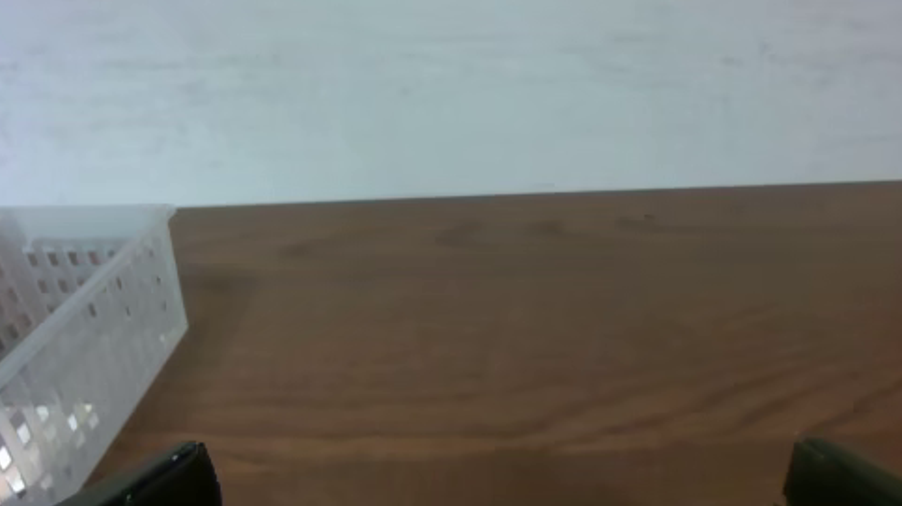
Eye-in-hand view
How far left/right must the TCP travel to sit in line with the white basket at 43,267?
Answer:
left: 0.295 metres
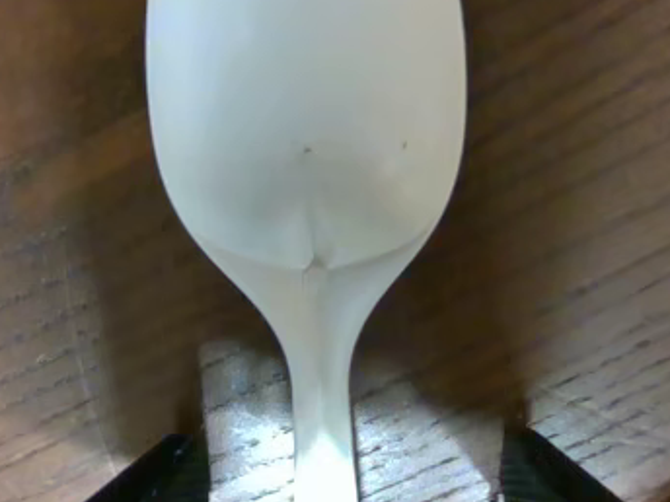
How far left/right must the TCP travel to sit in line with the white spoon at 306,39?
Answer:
left: 0.004 metres
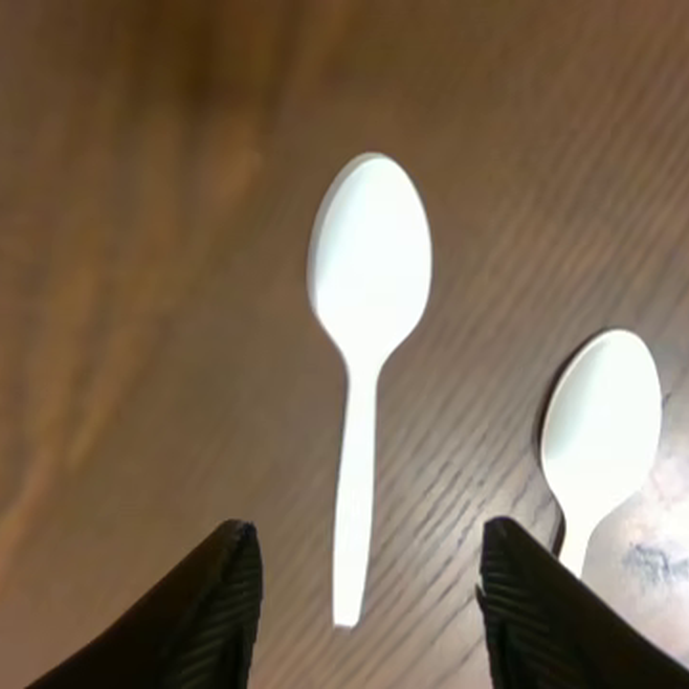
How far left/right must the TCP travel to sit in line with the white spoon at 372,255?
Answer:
right: 0.003 metres
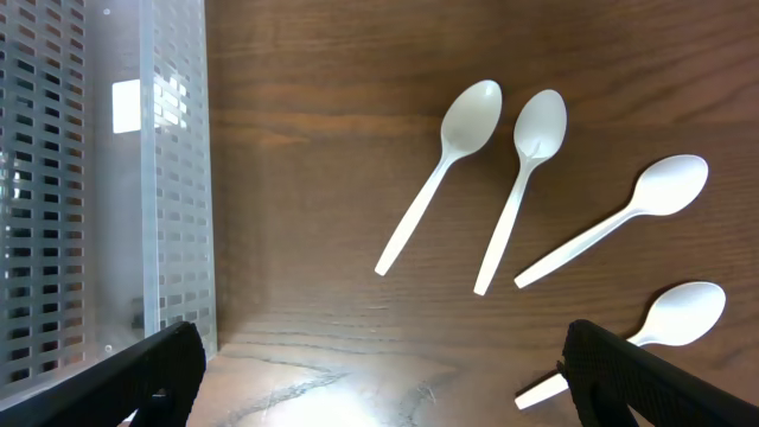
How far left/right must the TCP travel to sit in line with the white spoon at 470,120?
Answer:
right: 0.070 metres
